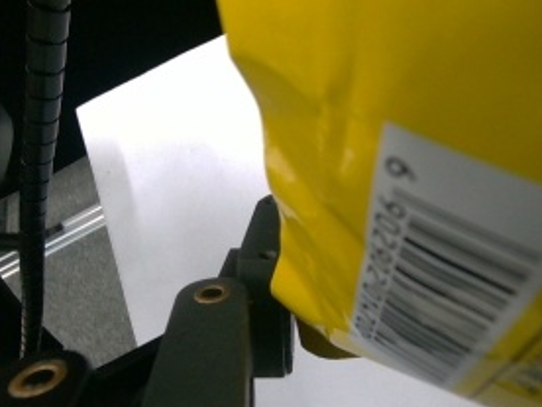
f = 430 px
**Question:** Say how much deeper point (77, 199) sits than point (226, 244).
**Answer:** 106.5 cm

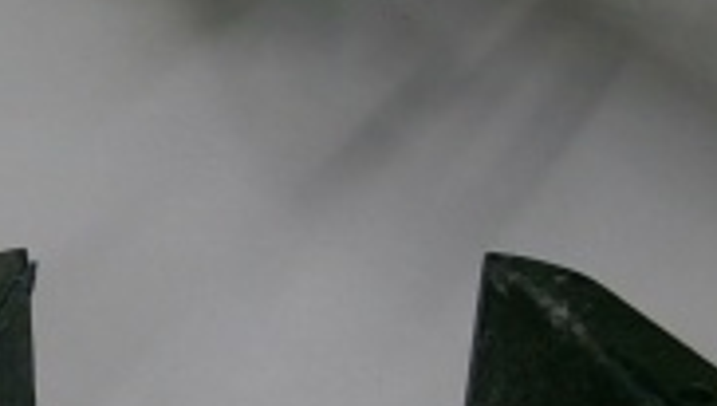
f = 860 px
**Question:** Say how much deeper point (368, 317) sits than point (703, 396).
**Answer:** 12.7 cm

